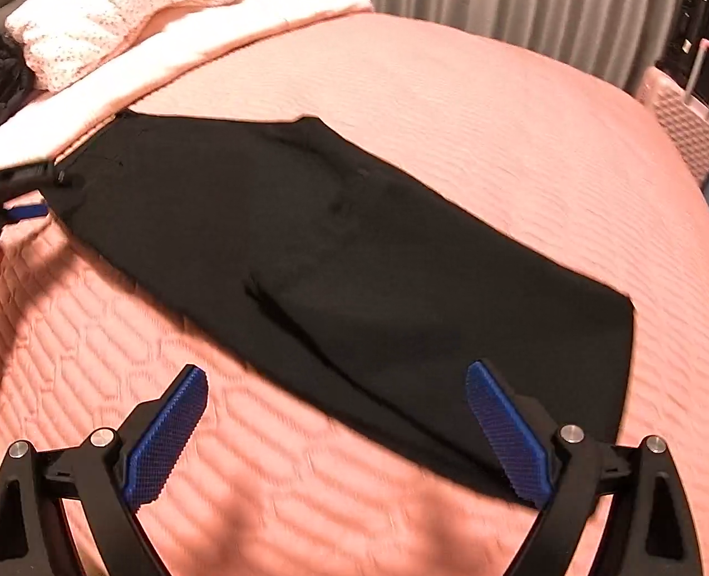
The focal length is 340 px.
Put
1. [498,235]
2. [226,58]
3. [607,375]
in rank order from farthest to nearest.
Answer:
[226,58] → [498,235] → [607,375]

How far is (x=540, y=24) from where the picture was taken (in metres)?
1.212

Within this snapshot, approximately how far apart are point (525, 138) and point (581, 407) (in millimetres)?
431

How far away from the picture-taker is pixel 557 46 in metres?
1.257

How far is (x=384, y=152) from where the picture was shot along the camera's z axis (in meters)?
0.412

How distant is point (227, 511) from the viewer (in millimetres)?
180

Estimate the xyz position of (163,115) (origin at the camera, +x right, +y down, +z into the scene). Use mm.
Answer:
(-308, -278, 453)

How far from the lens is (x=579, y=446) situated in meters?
0.068

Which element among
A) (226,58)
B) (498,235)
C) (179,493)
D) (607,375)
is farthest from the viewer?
(226,58)

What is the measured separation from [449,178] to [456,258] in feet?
0.428

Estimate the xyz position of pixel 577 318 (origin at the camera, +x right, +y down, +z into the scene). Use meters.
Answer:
(0.211, 0.031, 0.278)

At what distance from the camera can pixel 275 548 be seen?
0.170m

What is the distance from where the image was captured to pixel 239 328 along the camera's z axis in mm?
249

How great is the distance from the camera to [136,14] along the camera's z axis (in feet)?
2.083

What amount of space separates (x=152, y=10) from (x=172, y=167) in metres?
0.893

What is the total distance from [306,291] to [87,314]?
0.206 metres

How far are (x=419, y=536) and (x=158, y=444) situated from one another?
0.186m

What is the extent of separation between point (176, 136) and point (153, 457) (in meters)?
0.464

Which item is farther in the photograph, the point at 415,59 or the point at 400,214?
the point at 415,59

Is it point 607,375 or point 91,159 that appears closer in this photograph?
point 607,375

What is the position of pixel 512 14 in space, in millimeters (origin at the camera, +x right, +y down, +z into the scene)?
(855, -1398, 1241)

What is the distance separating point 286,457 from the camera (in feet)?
0.681

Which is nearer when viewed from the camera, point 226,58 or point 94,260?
point 94,260
